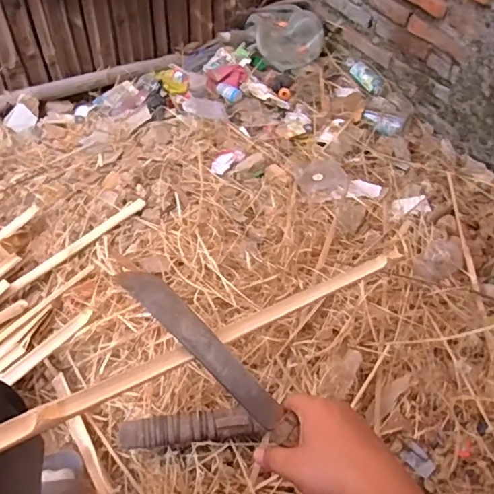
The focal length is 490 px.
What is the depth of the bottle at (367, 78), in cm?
145.8
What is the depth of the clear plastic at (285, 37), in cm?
153.3
